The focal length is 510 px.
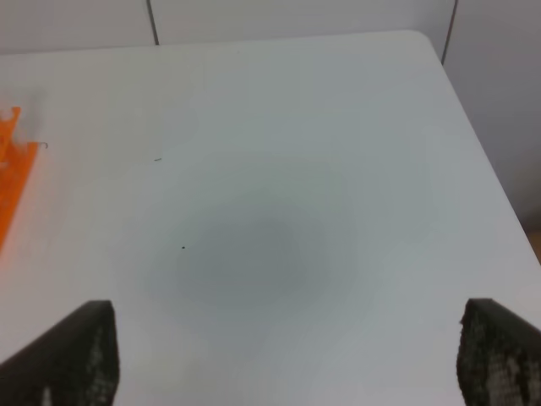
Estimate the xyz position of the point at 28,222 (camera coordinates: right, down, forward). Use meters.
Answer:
(-0.227, 0.018, 0.483)

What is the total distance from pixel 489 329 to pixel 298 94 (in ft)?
1.75

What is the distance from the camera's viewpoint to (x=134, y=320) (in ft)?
1.35

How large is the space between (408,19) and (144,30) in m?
0.35

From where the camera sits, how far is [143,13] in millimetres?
655

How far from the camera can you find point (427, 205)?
0.48m

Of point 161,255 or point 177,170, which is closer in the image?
point 161,255

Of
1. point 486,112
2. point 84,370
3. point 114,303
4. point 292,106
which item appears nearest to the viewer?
point 84,370

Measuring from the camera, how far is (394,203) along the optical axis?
488 millimetres

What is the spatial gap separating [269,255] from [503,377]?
0.36m

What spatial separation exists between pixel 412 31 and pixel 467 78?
4.72 inches

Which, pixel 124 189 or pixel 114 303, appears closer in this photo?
pixel 114 303

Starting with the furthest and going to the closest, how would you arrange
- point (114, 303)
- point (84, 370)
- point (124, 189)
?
point (124, 189) → point (114, 303) → point (84, 370)

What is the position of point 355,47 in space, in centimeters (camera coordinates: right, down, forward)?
(10.9, -20.5, 67.9)

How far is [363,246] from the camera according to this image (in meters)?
0.45

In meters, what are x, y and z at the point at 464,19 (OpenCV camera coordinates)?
(0.254, -0.243, 0.688)

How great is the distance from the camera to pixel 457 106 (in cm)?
59.0

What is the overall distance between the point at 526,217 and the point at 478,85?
1.219 feet

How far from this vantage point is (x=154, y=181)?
1.700 ft

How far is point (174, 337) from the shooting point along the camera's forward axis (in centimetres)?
40.0

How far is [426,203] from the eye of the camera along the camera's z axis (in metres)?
0.49

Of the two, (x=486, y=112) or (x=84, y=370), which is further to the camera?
(x=486, y=112)

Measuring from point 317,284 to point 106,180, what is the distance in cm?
24.1
